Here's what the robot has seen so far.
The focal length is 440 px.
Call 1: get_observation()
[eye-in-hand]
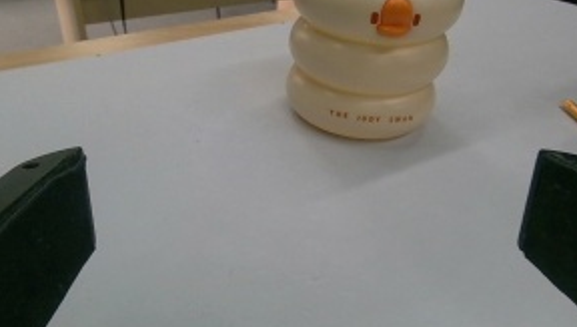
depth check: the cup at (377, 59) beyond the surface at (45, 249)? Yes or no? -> yes
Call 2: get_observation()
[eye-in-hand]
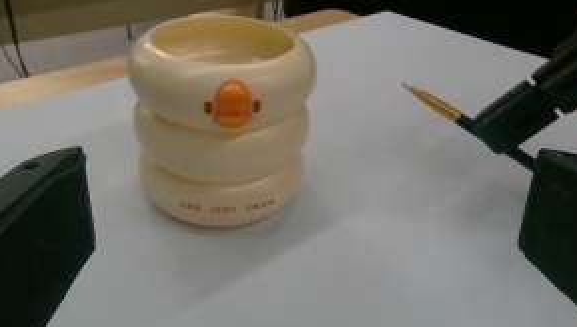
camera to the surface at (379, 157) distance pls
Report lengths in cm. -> 33.8
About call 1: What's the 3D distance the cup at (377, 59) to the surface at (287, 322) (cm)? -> 15.5
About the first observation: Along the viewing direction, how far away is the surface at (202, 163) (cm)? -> 26.4
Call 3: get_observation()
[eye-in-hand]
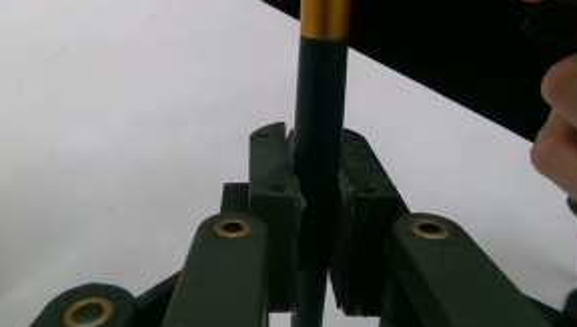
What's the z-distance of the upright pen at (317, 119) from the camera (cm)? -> 8.5
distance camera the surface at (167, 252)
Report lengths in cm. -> 20.7
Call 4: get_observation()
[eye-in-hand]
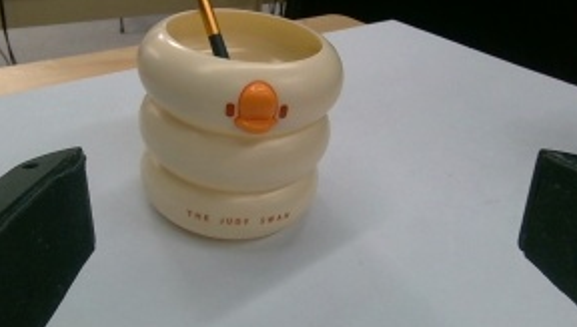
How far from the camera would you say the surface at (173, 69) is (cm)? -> 18.6
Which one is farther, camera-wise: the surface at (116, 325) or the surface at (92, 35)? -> surface at (92, 35)
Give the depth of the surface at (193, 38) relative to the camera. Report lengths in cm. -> 23.6
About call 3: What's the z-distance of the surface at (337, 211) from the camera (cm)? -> 8.8
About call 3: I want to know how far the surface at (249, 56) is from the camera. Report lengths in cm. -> 39.4
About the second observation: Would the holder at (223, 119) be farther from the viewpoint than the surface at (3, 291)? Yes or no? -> yes
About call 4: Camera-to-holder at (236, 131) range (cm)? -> 19.0
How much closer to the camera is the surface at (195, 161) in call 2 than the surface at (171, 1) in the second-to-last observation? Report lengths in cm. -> 21.0
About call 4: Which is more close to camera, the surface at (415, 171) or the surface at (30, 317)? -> surface at (30, 317)
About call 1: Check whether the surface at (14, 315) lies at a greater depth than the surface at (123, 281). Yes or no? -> no
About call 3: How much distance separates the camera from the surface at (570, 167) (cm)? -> 17.5
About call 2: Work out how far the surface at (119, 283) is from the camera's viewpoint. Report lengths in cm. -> 21.9
